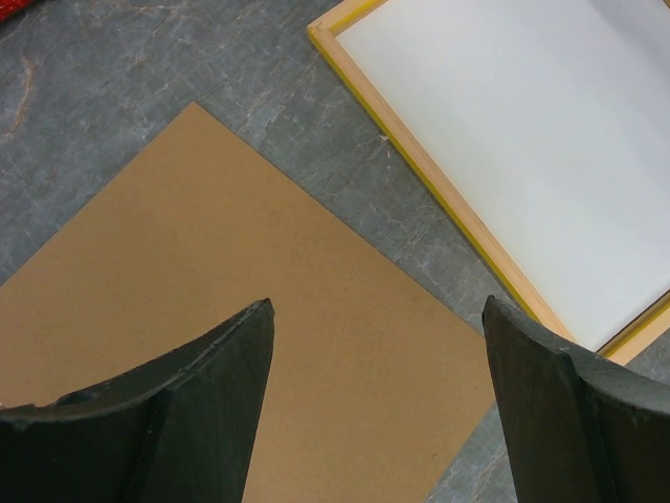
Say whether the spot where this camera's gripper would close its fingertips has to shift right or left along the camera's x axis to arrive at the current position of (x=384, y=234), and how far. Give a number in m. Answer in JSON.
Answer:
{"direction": "right", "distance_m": 0.034}

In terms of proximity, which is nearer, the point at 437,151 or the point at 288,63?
the point at 437,151

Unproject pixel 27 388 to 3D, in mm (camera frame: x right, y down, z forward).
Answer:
(-264, 119, 422)

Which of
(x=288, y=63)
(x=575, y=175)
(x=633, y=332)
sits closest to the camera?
(x=633, y=332)

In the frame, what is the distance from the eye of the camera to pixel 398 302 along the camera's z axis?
42.0cm

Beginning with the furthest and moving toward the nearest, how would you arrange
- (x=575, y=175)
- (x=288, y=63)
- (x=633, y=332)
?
1. (x=288, y=63)
2. (x=575, y=175)
3. (x=633, y=332)

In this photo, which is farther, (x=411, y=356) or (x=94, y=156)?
(x=94, y=156)

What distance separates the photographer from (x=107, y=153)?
1.534 feet

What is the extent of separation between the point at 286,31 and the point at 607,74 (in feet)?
1.082

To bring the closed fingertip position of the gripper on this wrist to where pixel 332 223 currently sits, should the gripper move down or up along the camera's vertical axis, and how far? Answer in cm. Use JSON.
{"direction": "up", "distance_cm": 4.5}

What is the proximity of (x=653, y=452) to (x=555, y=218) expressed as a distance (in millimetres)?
408

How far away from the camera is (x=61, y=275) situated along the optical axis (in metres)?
0.442

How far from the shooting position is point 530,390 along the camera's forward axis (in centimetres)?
9.9

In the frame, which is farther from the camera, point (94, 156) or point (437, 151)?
point (94, 156)

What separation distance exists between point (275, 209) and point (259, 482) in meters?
0.245

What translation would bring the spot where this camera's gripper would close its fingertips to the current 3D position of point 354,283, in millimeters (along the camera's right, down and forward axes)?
(4, 11, 276)

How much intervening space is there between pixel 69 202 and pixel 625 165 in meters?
0.544

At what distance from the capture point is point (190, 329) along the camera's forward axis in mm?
422

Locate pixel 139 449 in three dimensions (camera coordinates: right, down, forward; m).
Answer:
(-0.029, 0.030, 0.071)

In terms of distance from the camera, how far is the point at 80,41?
483 mm

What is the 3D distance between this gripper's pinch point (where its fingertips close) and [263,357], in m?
0.039

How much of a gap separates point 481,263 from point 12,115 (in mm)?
481

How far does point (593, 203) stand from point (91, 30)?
1.734 feet

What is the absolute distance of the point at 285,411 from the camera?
41.0cm

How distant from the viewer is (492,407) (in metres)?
0.408

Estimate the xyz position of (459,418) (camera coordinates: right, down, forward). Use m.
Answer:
(0.114, 0.153, 0.403)

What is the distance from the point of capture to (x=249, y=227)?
1.434 feet
